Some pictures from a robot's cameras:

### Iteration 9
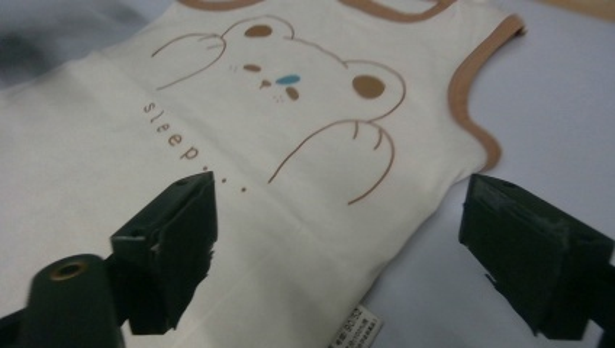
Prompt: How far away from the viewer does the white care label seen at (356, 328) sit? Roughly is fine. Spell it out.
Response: twelve centimetres

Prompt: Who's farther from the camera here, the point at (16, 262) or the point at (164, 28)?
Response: the point at (164, 28)

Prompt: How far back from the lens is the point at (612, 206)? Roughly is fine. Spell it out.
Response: fourteen centimetres

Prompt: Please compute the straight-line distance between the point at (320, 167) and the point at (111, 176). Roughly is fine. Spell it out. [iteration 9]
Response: twelve centimetres


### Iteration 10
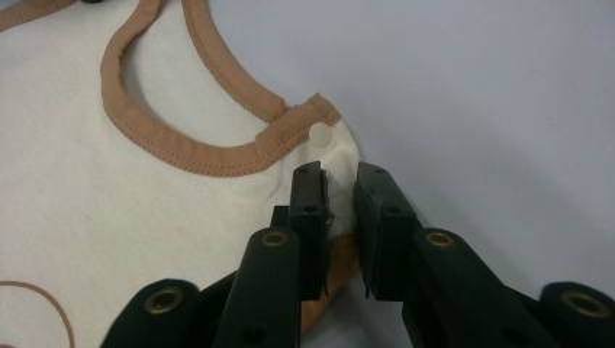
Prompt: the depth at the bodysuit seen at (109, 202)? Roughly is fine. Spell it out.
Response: eleven centimetres

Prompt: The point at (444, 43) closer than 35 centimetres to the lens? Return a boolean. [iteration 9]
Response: true

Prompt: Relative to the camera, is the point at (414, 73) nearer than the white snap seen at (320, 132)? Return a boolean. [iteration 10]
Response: false

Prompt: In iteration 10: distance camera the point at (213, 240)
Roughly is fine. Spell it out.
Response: eleven centimetres

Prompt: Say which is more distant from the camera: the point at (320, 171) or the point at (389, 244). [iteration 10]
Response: the point at (320, 171)

